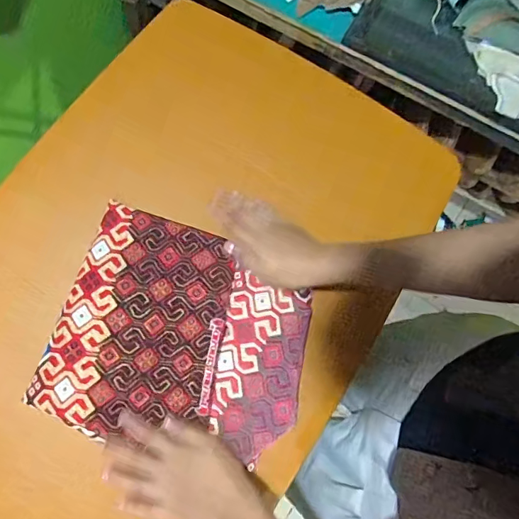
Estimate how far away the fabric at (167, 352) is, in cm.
47.6
